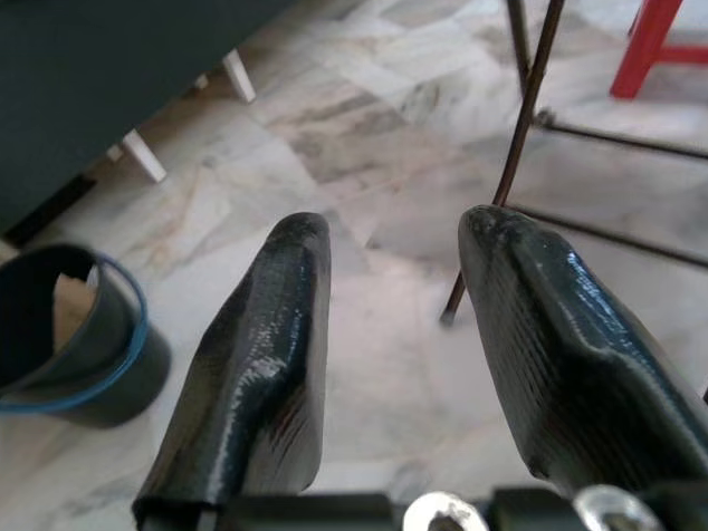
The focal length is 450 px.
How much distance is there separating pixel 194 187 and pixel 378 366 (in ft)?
2.425

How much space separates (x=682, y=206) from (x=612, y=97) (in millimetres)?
346

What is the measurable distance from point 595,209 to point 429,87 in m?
0.600

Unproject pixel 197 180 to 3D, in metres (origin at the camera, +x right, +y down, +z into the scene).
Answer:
(-0.440, -0.241, 1.263)

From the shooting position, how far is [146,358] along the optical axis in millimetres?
847

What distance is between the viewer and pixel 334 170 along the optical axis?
1163mm

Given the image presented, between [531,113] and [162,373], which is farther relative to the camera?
[162,373]

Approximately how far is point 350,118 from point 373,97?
0.102 metres

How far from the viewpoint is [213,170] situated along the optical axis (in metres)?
1.268

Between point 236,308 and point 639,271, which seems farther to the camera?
point 639,271

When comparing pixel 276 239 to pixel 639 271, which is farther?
pixel 639 271

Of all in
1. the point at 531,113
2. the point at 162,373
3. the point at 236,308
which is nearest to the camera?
the point at 236,308

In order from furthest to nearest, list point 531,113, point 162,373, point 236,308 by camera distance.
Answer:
1. point 162,373
2. point 531,113
3. point 236,308

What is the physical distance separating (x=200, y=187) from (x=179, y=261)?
9.75 inches

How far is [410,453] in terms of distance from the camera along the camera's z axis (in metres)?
0.762

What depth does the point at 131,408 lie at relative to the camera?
85.8 centimetres

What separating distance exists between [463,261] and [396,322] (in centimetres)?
80.8

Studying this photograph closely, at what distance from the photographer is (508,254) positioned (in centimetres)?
7.1

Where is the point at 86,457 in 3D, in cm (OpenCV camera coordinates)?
(-51.5, 37.0, 87.1)

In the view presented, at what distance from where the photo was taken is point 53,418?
36.64 inches

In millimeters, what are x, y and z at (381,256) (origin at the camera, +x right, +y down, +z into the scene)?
(59, -22, 985)

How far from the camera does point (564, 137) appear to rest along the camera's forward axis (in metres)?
1.038

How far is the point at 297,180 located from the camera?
3.853 ft
